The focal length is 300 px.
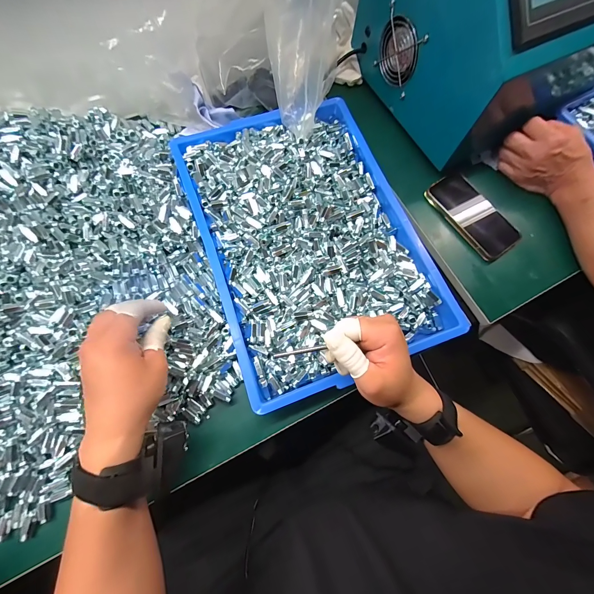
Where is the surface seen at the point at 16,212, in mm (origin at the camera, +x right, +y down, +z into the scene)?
(-411, -123, 434)

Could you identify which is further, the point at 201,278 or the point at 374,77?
the point at 374,77

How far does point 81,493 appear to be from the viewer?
256 millimetres

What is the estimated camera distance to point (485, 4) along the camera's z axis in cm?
33.5

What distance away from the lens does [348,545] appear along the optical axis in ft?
0.951

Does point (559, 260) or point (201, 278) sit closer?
point (201, 278)

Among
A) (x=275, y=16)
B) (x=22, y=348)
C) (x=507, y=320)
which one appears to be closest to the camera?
(x=22, y=348)

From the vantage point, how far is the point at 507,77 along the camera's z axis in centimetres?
35.6

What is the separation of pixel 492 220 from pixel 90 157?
2.088ft

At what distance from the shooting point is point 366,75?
54.3cm

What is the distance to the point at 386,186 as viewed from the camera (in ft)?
1.458

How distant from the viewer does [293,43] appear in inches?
17.64

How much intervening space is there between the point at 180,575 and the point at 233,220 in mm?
543

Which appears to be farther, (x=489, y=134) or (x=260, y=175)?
(x=489, y=134)

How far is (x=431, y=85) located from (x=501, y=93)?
0.421ft

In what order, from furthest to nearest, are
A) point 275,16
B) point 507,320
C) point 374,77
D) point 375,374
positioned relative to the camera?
1. point 507,320
2. point 374,77
3. point 275,16
4. point 375,374

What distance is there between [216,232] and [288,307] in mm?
150

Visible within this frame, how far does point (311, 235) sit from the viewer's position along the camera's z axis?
414mm

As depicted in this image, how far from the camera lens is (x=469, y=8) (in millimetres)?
352

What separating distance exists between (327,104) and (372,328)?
16.68 inches

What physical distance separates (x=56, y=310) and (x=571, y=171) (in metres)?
0.757

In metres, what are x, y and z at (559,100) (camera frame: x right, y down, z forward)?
(0.449, -0.338, 0.508)

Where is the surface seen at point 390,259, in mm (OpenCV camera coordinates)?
(131, -52, 415)
